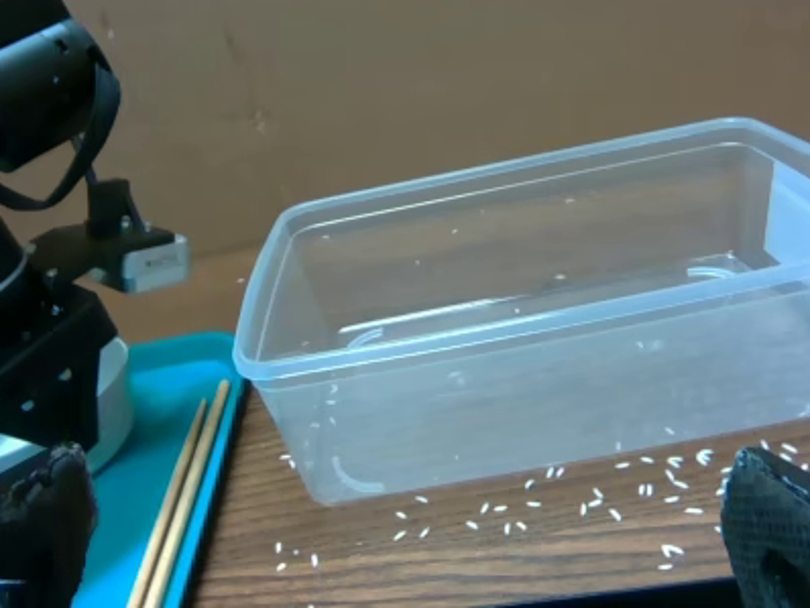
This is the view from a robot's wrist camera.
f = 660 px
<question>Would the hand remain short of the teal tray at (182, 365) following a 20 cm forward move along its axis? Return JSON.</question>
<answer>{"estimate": true}</answer>
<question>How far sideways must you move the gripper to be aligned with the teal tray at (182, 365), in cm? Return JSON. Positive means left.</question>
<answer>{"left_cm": 16.5}</answer>
